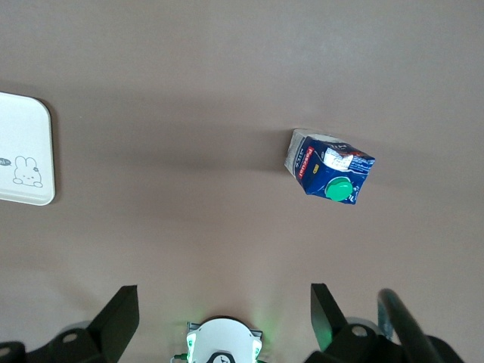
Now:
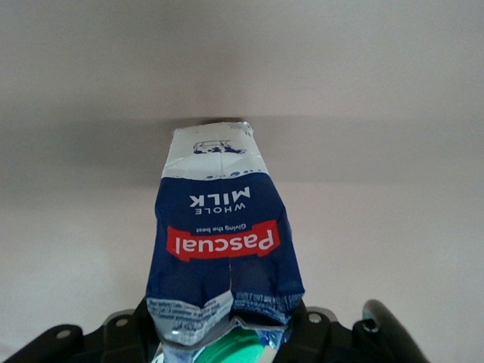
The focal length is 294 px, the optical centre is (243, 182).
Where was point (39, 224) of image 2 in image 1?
[162, 193]
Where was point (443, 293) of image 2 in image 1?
[424, 289]
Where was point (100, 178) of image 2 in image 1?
[213, 166]
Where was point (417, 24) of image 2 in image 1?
[396, 101]
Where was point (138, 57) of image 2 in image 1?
[256, 101]
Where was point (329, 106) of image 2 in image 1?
[350, 138]
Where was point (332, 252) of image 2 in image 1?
[346, 239]
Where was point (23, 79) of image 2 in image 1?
[194, 105]
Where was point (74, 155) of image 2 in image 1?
[203, 149]
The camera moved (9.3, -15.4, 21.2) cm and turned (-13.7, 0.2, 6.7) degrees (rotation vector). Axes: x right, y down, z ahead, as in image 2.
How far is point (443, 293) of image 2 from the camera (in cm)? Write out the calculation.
Match in image 1: (424, 289)
Lens distortion: small
Without the rotation = (424, 289) rotated by (13.7, -0.2, -6.7) degrees = (421, 194)
Parallax in y = 194 − 293 = -99 px
Pixels from centre = 194 − 182 = 12 px
Depth = (focal length × move down − pixels from centre × move ahead) / parallax = (294 × (-15.4) − 12 × 21.2) / (-99) = (-4527.6 − 254.4) / (-99) = -4782 / (-99) = 48.3 cm
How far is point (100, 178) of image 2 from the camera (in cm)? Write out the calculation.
Match in image 1: (213, 166)
Lens distortion: small
Without the rotation = (213, 166) rotated by (13.7, -0.2, -6.7) degrees = (205, 97)
Parallax in x = 205 − 100 = 105 px
Pixels from centre = 205 − 243 = -38 px
Depth = (focal length × move right − pixels from centre × move ahead) / parallax = (294 × 9.3 − (-38) × 21.2) / 105 = (2734.2 − (-805.6)) / 105 = 3539.8 / 105 = 33.7 cm
